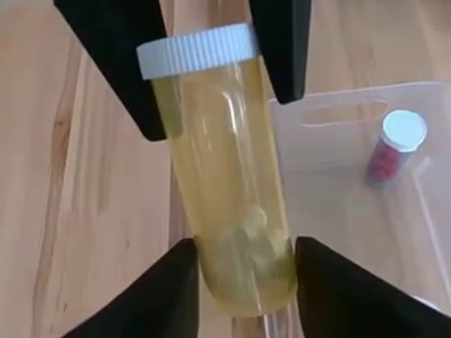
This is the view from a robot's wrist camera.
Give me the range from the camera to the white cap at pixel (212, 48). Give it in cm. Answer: Looks like 8.5 cm.
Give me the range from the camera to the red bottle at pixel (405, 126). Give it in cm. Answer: Looks like 26.7 cm.
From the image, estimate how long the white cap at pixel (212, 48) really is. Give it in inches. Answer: Probably 1.0 in.
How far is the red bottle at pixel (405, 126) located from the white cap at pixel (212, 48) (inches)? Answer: Straight line: 8.6 in.
